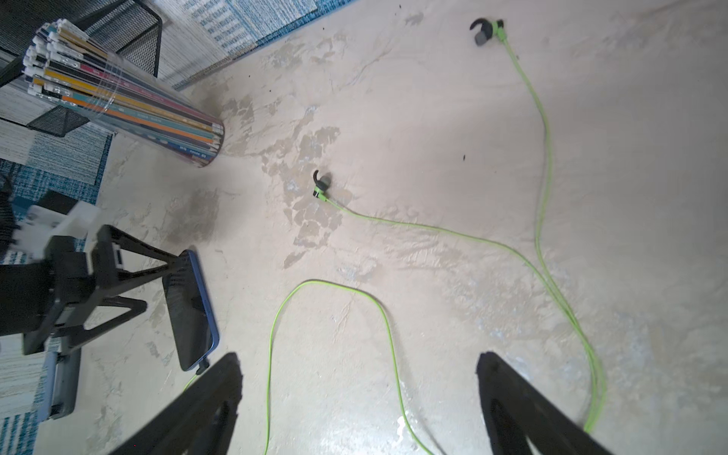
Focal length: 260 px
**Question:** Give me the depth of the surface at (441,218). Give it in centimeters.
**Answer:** 24.6 cm

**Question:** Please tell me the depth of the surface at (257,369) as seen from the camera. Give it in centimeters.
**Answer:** 29.9 cm

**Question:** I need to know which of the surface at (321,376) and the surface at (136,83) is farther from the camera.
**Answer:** the surface at (136,83)

